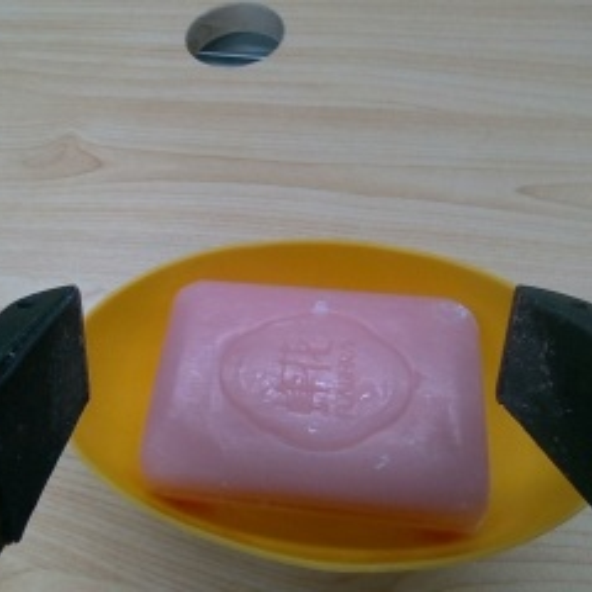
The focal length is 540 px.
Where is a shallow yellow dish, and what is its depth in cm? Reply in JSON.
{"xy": [334, 541], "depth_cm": 11.5}
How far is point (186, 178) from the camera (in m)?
0.23
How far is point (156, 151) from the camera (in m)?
0.24
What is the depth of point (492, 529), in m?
0.11
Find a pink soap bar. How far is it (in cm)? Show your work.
Position in the image: (316, 413)
Edge pixels: (157, 380), (485, 419)
Apparent span = sqrt((485 - 157)^2 + (419 - 380)^2) = 330 px
Real span: about 7.5 cm
Distance = focal length * real span / apparent span = 540 * 7.5 / 330 = 12.3 cm
